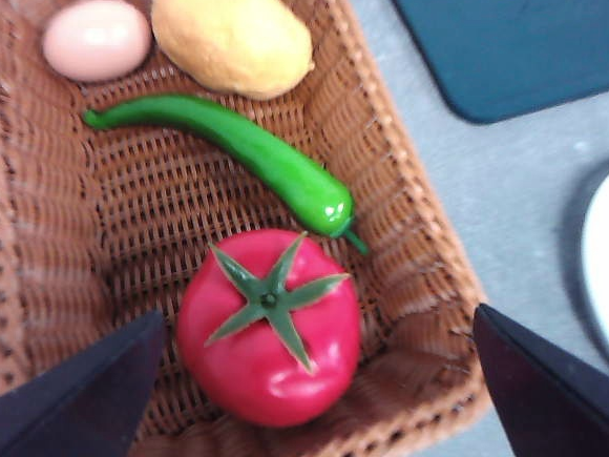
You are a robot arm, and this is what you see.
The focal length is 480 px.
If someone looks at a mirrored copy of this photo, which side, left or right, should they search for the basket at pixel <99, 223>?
right
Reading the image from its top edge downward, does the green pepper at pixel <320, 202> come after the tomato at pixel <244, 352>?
no
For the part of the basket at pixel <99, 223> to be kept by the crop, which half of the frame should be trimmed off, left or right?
right
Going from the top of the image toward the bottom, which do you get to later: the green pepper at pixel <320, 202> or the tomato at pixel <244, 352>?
the tomato
